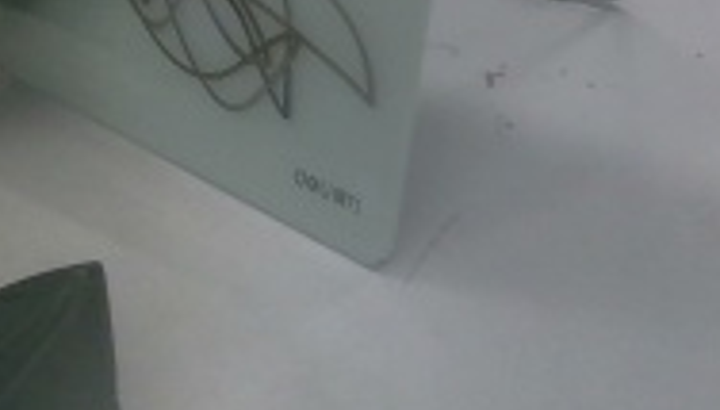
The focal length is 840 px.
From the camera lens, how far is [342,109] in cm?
19.3

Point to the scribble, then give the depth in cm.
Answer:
[224,13], 21.3 cm

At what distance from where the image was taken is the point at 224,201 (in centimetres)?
22.7

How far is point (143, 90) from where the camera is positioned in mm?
244

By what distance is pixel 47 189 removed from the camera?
24.2cm

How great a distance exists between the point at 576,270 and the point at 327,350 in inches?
2.38

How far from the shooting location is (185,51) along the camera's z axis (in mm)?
227

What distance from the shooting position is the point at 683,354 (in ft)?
0.551

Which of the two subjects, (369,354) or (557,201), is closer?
(369,354)

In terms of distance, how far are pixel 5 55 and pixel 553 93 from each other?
0.186m

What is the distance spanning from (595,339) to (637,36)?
5.14 inches

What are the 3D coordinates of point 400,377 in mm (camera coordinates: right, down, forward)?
(9, 36, 174)

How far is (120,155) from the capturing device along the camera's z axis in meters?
0.250

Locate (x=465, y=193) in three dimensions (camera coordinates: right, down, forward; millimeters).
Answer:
(28, -3, 218)

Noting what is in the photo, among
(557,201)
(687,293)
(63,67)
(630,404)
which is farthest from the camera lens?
(63,67)

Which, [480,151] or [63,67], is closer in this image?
[480,151]

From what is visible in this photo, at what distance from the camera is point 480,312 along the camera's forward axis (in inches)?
7.27

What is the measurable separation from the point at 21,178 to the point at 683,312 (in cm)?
18.5
